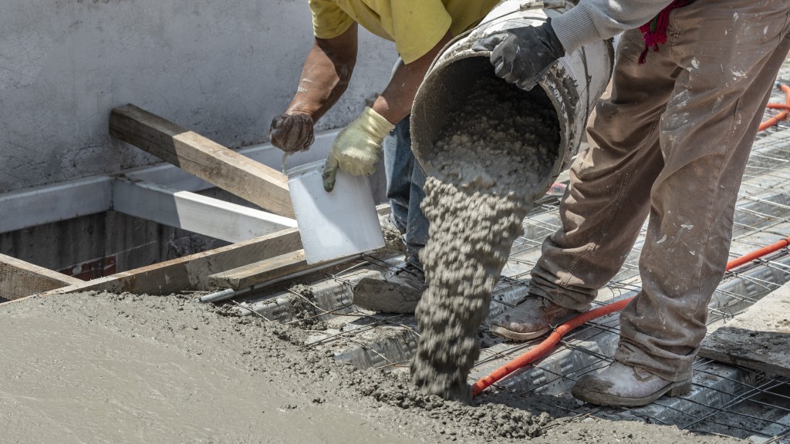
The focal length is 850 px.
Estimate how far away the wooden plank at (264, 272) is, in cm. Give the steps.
Endpoints: (208, 287), (305, 259)
Actual size ~ 38.4 cm
Apparent size = sqrt((305 - 208)**2 + (287 - 259)**2) = 101 px
Depth = focal length * actual size / apparent size = 850 * 38.4 / 101 = 323.2 cm
